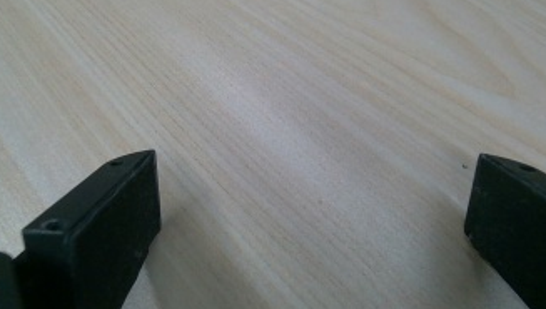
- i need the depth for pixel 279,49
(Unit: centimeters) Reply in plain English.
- Seen from the camera, pixel 279,49 lies at a depth of 12.9 cm.
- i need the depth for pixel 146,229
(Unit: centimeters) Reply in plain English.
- Seen from the camera, pixel 146,229 lies at a depth of 8.4 cm.
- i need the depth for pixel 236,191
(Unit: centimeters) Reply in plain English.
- Seen from the camera, pixel 236,191 lies at a depth of 10.6 cm.
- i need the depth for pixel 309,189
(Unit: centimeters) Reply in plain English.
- Seen from the camera, pixel 309,189 lies at a depth of 10.6 cm.
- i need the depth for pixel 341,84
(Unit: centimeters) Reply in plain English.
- Seen from the camera, pixel 341,84 lies at a depth of 12.2 cm.
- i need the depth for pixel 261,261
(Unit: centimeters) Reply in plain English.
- Seen from the camera, pixel 261,261 lies at a depth of 9.8 cm.
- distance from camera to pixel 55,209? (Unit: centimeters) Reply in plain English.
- The scene depth at pixel 55,209 is 6.2 cm.
